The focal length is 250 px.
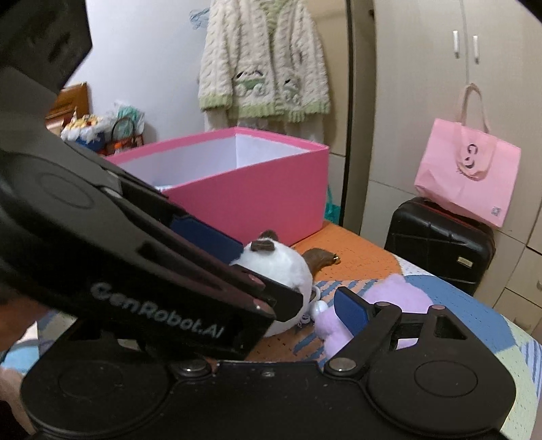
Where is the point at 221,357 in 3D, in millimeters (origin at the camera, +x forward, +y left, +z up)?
(65, 13, -35)

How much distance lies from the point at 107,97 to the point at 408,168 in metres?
1.51

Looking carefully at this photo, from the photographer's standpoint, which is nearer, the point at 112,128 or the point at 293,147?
the point at 293,147

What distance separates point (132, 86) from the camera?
1.10 m

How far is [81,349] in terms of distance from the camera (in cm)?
5.2

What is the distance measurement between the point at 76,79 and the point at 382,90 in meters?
1.50

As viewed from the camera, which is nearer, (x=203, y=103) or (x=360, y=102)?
(x=203, y=103)

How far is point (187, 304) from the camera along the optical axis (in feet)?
0.17

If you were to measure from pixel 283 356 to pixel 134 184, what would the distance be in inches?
6.14

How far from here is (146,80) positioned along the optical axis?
3.684 ft

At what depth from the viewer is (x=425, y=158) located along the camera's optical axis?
648 mm

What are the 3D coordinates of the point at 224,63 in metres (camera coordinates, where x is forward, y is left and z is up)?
(0.760, 0.154, 0.624)

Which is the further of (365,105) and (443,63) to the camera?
(365,105)

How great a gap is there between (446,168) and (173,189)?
75.8cm

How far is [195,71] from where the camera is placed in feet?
4.12

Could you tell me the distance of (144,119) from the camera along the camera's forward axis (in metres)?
1.24

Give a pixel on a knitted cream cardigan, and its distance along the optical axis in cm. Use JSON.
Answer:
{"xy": [264, 61], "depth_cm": 81.2}

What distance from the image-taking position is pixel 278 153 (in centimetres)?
34.4
